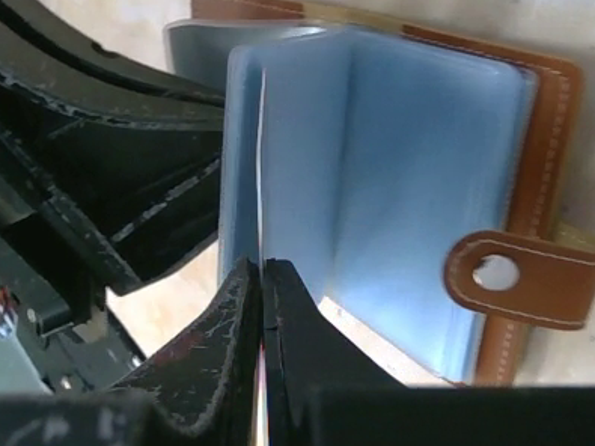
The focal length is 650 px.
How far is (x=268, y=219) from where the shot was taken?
17.9 centimetres

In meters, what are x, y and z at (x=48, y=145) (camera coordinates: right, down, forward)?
(-0.068, -0.021, 0.176)

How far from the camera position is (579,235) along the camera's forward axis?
0.552ft

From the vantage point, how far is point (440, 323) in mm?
198

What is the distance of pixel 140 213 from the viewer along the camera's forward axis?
0.655ft

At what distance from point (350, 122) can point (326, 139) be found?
0.035 ft

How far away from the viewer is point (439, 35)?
0.604 feet

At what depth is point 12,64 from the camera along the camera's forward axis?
0.520 feet

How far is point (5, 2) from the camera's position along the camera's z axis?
0.573ft

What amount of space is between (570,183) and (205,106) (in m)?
0.107

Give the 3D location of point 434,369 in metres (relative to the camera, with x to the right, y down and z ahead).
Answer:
(0.042, 0.045, 0.206)

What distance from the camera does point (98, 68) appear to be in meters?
0.189

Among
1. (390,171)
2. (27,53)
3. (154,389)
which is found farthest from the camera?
(390,171)

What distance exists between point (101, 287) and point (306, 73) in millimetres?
93

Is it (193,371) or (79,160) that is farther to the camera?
(79,160)

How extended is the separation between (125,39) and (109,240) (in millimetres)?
146

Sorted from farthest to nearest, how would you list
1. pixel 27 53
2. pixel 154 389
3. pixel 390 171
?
pixel 390 171 → pixel 27 53 → pixel 154 389

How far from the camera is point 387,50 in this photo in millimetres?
185

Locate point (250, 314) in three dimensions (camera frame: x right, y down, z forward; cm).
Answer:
(-0.8, 1.5, 11.2)

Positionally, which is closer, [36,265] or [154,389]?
[154,389]

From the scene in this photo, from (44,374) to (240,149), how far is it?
36.4 cm

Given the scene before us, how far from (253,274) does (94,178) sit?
0.262ft

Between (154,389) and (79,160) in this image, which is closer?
(154,389)
